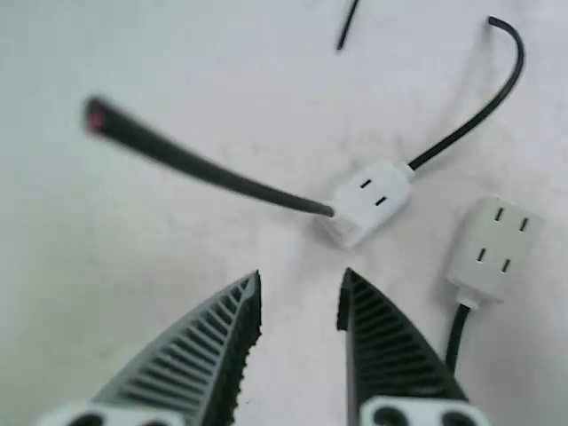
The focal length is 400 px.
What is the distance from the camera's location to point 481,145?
0.735 ft

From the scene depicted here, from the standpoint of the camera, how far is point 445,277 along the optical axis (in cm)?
21.3

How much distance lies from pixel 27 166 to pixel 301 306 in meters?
0.205

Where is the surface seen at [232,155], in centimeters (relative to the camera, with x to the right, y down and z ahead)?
(-3.1, -3.6, 24.7)

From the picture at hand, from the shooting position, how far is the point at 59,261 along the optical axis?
251 mm

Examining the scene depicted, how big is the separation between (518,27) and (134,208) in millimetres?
254

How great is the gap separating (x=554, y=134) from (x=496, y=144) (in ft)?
0.099

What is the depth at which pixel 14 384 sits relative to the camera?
0.783 ft

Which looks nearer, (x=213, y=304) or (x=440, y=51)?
(x=213, y=304)

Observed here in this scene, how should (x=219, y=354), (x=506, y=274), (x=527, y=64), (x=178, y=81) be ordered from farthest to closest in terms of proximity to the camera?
1. (x=178, y=81)
2. (x=527, y=64)
3. (x=506, y=274)
4. (x=219, y=354)

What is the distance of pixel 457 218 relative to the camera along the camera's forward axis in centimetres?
21.8

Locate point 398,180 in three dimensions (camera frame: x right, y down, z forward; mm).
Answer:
(61, -17, 211)

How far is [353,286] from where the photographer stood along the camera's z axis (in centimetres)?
12.0

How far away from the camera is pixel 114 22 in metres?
0.282

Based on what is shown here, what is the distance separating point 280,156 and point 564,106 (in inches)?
6.31

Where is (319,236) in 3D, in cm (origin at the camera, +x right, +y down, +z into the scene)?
(2.0, 1.3, 22.8)

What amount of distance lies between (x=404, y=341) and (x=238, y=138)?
0.593 ft

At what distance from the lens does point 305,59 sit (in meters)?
0.252

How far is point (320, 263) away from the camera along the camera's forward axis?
22.5 cm

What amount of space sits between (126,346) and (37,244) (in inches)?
3.54

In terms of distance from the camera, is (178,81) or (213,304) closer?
(213,304)

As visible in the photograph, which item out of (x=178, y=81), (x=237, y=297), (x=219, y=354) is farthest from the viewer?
(x=178, y=81)

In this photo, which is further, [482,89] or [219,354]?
[482,89]
